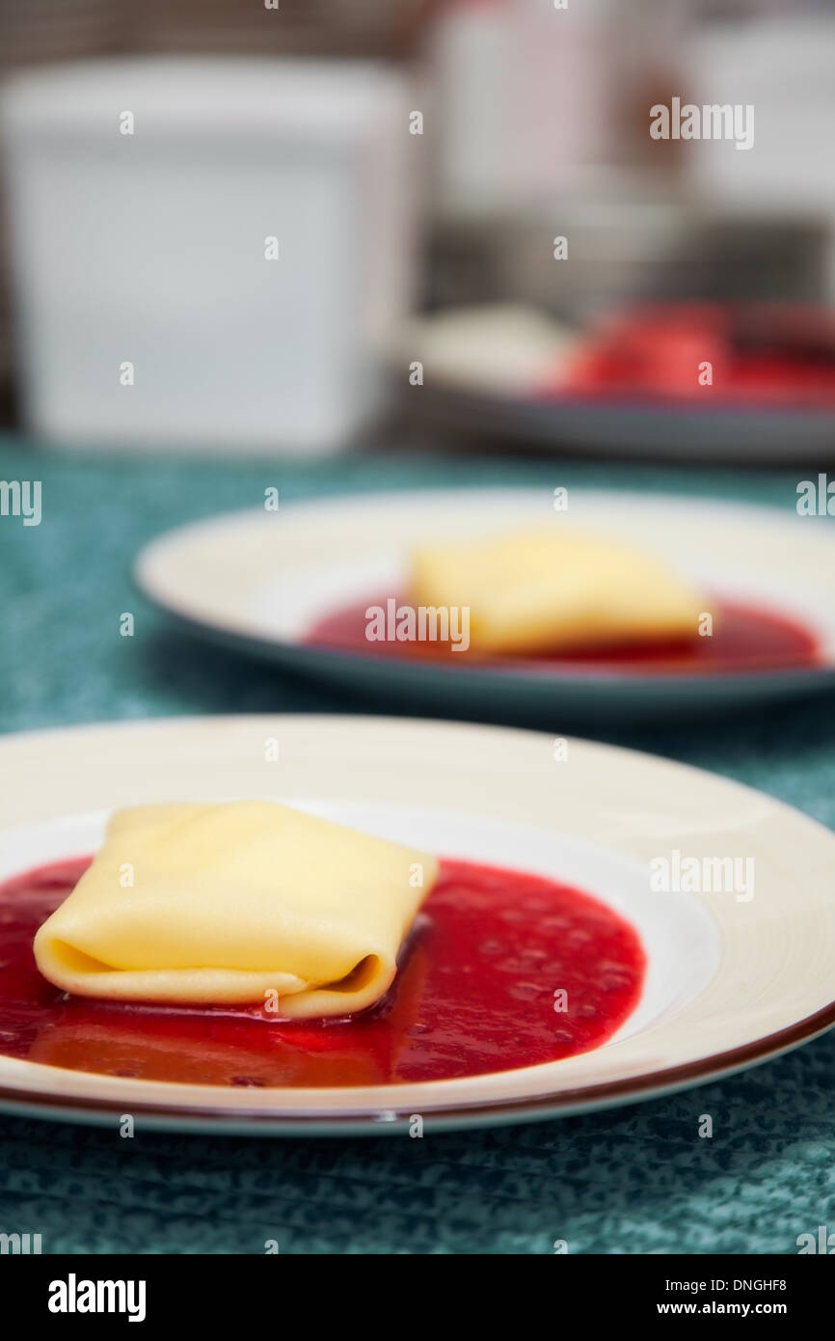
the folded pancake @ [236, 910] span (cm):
9.8
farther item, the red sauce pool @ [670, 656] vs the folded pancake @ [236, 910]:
red sauce pool
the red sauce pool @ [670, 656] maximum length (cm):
17.4
